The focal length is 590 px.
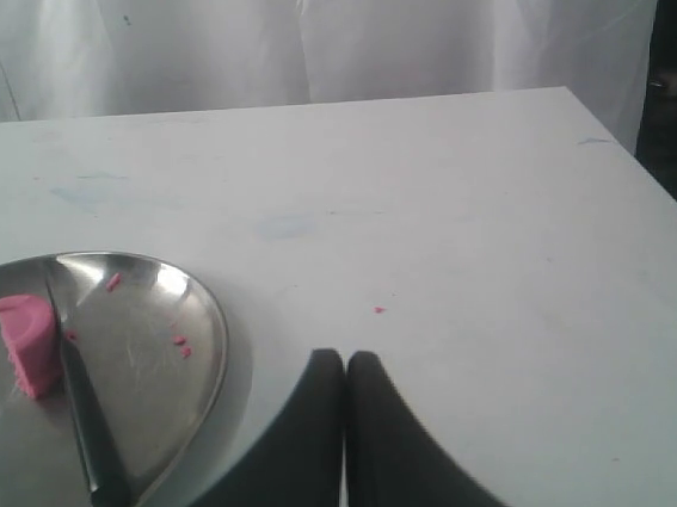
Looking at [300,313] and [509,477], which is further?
[300,313]

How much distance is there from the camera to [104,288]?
424mm

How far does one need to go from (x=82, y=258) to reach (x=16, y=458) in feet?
0.551

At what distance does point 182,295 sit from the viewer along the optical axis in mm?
404

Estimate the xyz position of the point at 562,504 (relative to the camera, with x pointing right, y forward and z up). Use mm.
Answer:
(101, 271, -113)

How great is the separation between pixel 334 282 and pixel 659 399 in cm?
20.8

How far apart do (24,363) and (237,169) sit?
0.950 ft

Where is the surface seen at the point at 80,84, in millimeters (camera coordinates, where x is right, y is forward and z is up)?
(-331, 756, 218)

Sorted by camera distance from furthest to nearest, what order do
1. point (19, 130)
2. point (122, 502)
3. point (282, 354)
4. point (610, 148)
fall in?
point (19, 130) → point (610, 148) → point (282, 354) → point (122, 502)

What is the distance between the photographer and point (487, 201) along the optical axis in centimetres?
49.2

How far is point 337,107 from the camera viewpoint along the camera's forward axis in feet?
2.272

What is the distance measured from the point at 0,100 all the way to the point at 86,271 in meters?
0.481

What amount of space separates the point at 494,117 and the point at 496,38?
13.1cm

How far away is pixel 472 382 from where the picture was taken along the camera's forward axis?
33.3 cm

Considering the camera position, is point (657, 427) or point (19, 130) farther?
point (19, 130)

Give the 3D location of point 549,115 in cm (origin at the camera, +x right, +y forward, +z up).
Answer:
(22.5, 62.5, 14.8)

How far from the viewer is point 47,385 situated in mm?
351

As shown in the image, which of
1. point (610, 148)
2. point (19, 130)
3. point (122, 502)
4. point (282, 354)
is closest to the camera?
point (122, 502)

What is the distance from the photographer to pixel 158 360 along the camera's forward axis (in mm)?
361

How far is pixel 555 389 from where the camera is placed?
32.5 cm

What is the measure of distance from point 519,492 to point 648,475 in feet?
0.200

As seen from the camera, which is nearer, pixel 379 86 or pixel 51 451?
pixel 51 451

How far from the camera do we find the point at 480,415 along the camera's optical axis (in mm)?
314
